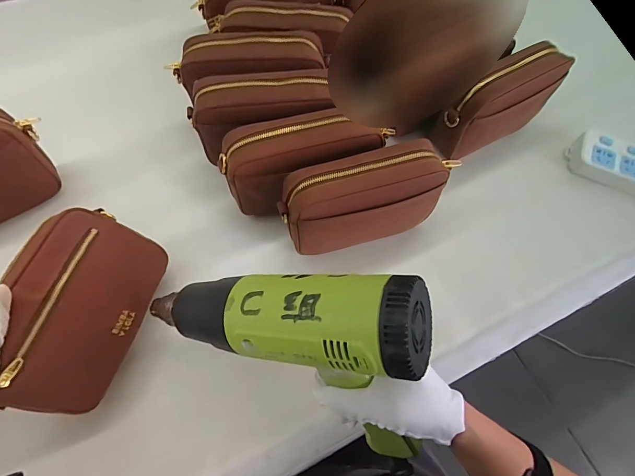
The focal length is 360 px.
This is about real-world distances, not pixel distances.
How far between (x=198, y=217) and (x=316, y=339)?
0.938 ft

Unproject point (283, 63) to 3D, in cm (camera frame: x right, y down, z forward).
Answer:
(-4.2, -21.9, 44.7)

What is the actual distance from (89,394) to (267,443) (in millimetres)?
187

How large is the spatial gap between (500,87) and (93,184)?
558mm

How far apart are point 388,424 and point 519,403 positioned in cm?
125.4

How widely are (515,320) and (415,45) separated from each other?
1.246 feet

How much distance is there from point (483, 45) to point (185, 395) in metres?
0.569

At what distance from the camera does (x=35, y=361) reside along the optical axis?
326 mm

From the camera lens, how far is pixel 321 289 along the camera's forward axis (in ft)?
0.841

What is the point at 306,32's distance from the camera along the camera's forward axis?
1.535ft

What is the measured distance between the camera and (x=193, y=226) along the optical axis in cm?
45.9

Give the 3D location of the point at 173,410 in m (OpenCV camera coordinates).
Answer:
(-0.161, 0.193, 0.399)

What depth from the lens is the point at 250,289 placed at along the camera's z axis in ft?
0.936

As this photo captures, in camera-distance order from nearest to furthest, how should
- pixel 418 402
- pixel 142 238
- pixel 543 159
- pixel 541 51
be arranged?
pixel 418 402 < pixel 142 238 < pixel 541 51 < pixel 543 159

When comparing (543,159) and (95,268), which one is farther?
(543,159)

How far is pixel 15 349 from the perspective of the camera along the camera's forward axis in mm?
314

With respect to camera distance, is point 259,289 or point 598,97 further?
point 598,97

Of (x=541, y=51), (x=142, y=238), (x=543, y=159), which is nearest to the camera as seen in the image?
(x=142, y=238)

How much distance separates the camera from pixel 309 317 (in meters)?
0.249

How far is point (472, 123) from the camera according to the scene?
17.95 inches

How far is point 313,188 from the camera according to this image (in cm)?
38.1

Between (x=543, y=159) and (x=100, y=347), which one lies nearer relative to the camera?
(x=100, y=347)

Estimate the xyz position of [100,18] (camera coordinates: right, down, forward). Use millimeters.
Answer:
(-384, -390, 632)
